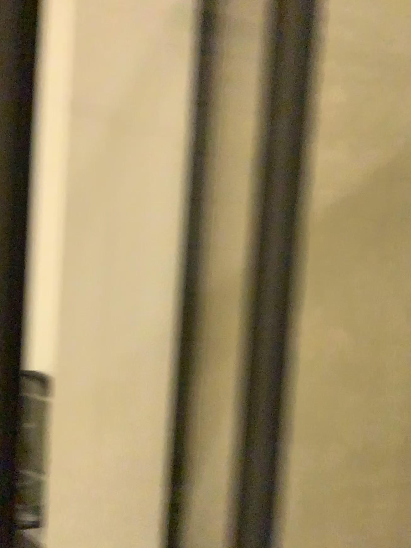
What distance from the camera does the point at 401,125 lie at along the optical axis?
0.80 meters

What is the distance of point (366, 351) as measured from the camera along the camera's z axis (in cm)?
83

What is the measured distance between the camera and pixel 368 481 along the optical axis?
2.99 feet

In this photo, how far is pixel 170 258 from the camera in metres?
1.34

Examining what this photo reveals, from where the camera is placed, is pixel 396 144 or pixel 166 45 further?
pixel 166 45

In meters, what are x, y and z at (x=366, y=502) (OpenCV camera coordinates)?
(0.30, 0.42, 0.92)

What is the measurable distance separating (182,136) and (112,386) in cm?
74

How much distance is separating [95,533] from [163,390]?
0.53m

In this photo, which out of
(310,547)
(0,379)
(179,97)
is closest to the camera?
(0,379)

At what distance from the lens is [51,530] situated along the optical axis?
5.28ft

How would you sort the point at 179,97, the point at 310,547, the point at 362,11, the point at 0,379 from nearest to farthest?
the point at 0,379 → the point at 362,11 → the point at 310,547 → the point at 179,97

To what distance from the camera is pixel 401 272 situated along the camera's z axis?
0.78 m

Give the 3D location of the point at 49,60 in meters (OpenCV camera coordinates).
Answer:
(-0.72, -0.98, 2.30)

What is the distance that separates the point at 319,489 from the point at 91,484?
89 cm

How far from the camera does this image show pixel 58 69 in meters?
2.28

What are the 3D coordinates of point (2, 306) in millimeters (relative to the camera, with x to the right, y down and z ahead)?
(-287, 47, 705)

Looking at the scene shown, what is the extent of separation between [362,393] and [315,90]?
1.64 feet

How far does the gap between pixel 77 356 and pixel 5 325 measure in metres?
0.83

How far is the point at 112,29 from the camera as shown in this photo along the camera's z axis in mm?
1503

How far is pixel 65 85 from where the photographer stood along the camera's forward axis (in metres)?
2.27

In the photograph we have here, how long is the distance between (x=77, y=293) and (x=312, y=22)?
3.54 feet

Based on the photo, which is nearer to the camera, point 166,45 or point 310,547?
point 310,547
